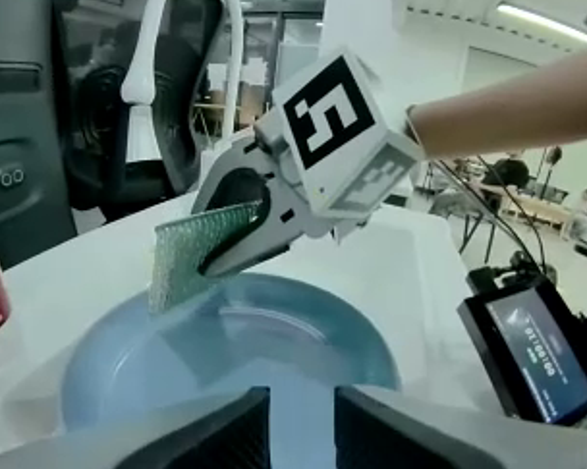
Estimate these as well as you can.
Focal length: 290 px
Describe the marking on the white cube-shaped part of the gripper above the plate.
It has a black and white square marker pattern, like a fiducial tag.
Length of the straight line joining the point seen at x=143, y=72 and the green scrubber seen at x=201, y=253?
Around 167 mm
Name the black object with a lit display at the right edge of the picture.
It is a small electronic device with a screen.
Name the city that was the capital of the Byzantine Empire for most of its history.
Constantinople was the capital of the Byzantine Empire for most of its history.
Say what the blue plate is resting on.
A white table.
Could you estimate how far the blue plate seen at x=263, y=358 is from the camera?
Around 245 mm
